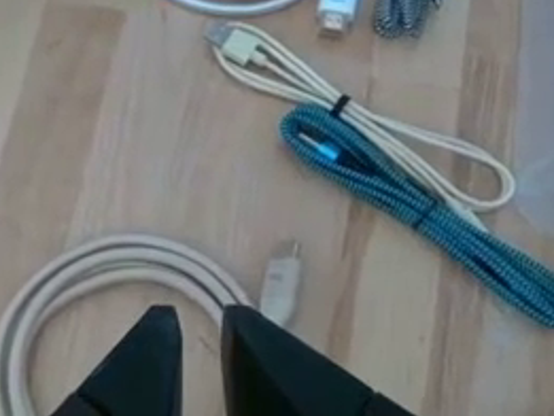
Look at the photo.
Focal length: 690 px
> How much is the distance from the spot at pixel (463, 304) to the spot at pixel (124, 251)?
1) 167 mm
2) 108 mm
1
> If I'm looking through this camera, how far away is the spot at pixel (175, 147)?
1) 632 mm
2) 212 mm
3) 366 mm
3
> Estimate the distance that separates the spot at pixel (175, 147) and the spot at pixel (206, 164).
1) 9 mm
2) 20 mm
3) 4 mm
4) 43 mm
2
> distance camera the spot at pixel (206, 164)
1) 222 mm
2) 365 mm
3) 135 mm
2
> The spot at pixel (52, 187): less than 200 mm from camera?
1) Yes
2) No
2
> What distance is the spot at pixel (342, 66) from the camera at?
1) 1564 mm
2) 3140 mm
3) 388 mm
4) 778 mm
3
